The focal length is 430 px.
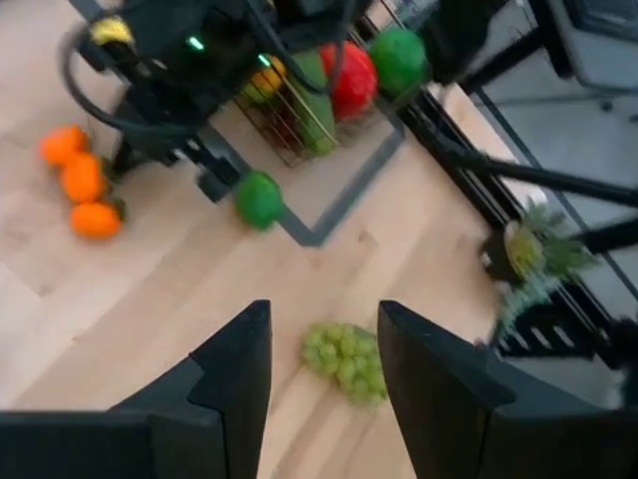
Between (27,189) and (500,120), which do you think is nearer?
(27,189)

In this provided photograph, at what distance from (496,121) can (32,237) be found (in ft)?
8.414

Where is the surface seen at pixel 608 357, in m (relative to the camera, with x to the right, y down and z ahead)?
(0.517, 0.212, 0.807)

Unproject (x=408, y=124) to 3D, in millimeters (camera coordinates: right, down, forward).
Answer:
(140, -181, 692)

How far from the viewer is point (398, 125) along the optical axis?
2.237 ft

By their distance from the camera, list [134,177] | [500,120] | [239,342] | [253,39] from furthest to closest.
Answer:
[500,120] > [134,177] > [253,39] > [239,342]

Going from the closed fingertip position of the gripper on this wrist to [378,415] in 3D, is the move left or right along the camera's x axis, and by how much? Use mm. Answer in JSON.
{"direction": "right", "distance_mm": 69}

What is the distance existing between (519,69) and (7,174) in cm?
298.5

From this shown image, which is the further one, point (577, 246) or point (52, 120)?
point (577, 246)

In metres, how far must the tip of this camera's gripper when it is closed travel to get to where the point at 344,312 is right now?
0.435

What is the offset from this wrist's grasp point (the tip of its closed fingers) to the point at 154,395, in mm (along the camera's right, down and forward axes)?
(-25, 2, -51)

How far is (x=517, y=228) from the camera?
0.667 m

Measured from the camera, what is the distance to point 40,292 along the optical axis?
36.4 centimetres

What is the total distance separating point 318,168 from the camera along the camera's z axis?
574 mm

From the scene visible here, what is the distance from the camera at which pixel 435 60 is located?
599 millimetres

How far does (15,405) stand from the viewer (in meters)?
0.334

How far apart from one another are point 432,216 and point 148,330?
17.56 inches

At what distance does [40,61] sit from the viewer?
414 millimetres

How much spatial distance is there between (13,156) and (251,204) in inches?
9.15

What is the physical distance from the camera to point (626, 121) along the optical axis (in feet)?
10.973

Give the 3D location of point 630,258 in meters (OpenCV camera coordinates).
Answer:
(1.954, 0.123, 2.846)

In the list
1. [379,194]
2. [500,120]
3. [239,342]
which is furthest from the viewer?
[500,120]

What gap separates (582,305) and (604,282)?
2.136 meters

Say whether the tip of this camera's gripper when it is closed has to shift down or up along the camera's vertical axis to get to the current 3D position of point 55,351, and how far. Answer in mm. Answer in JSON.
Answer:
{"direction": "down", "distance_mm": 79}

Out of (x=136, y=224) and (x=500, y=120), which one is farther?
(x=500, y=120)

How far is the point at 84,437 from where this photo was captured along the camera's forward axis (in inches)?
1.31

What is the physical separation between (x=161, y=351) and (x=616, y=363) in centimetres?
80.6
